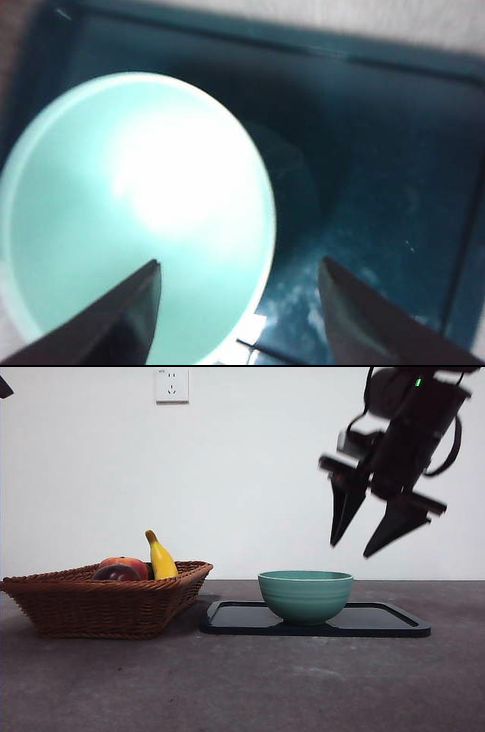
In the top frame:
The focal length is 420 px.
(1) What distance separates the bowl seen at 131,218 from the camera?
(A) 0.425 m (B) 0.118 m (C) 0.224 m
Solution: C
(2) Would the point at 397,318 be more than 0.2 m from the camera in this shot?
(A) No (B) Yes
Solution: A
(3) Say which is more distant from the camera: the point at 201,261 or the point at 44,10.
(A) the point at 201,261 (B) the point at 44,10
Solution: B
(4) What's the depth to the point at 431,103?
(A) 0.092 m (B) 0.044 m (C) 0.191 m (D) 0.397 m
Solution: C
(5) How far is the point at 66,141 from where the picture was taken?
(A) 0.414 m (B) 0.194 m
Solution: B
(6) Is the point at 92,136 nearer than 0.43 m to the camera or not?
(A) No (B) Yes
Solution: B
(7) I'd like to know the distance between the point at 44,10 and the bowl seen at 131,218.
(A) 0.141 m (B) 0.221 m
Solution: A
(8) the depth at the point at 342,161?
(A) 0.047 m (B) 0.023 m (C) 0.097 m (D) 0.201 m
Solution: D
